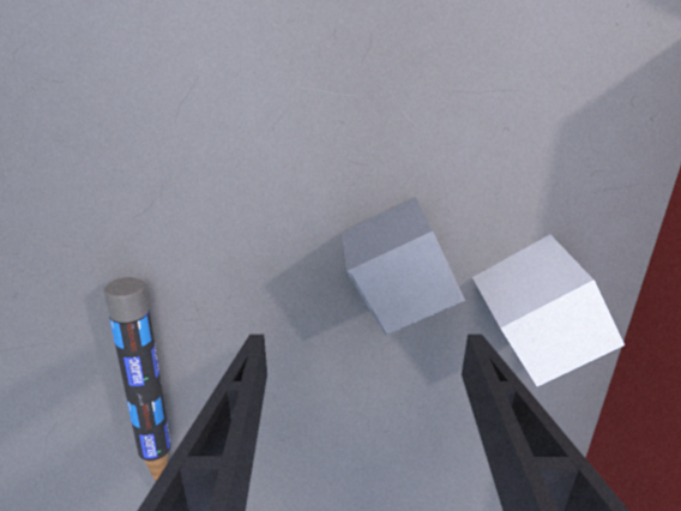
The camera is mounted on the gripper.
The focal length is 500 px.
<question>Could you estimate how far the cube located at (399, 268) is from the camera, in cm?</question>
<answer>19.9 cm.</answer>
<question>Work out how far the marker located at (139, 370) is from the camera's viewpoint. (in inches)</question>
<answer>9.5 in.</answer>
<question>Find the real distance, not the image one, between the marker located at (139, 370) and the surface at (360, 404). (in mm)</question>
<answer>122 mm.</answer>
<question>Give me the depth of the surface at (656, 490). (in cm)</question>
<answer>25.2 cm.</answer>
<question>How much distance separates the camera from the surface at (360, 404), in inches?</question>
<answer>11.3 in.</answer>
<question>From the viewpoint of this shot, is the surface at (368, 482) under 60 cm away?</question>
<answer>Yes.</answer>
